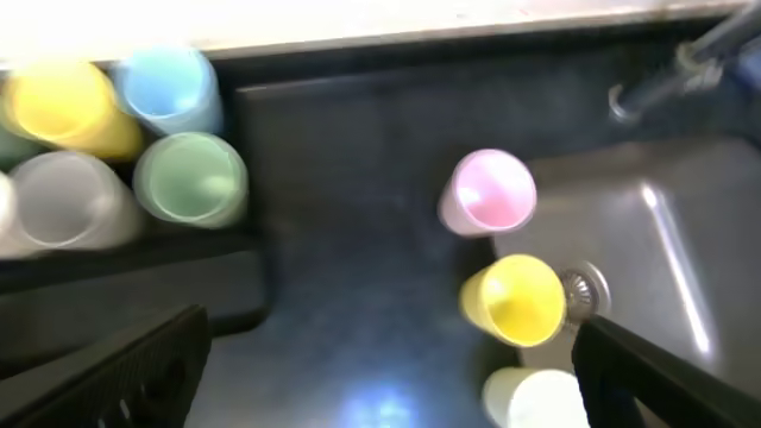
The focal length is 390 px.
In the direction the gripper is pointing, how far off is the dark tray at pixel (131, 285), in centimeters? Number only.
20.9

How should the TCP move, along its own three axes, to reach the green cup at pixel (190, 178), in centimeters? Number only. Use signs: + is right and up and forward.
[-17.4, -4.8, 23.3]

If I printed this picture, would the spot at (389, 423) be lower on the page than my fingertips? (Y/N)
Y

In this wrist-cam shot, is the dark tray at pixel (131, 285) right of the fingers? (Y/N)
N

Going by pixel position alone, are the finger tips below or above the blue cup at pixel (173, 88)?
below

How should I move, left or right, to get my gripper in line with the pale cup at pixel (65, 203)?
left

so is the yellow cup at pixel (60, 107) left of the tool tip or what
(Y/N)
Y

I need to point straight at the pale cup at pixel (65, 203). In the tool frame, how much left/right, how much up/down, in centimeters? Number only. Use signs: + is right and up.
[-27.0, -6.0]

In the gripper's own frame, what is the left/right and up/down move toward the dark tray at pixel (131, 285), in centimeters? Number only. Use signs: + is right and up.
[-24.3, -14.9]

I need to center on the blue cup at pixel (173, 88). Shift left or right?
left

